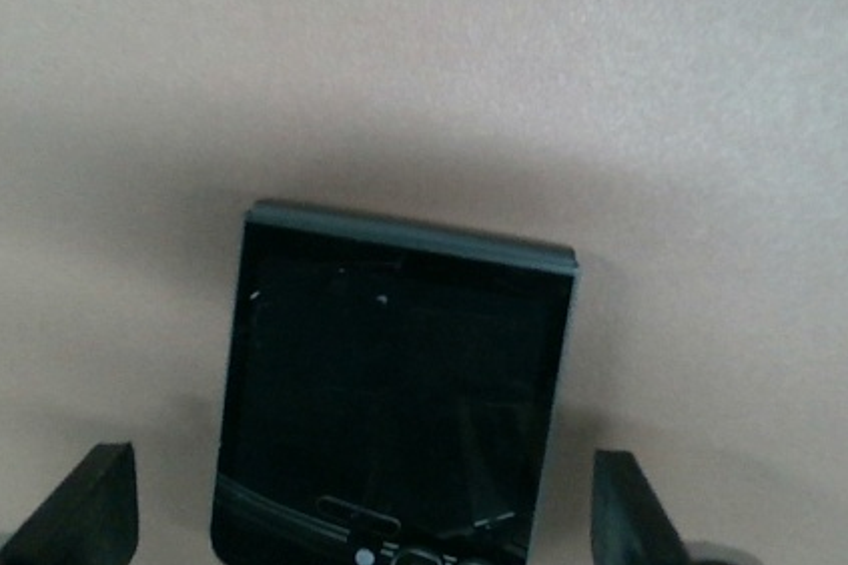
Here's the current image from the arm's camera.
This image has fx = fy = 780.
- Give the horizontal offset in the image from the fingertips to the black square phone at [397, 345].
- 0.006 metres to the right
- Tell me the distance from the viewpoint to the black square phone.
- 0.165 metres
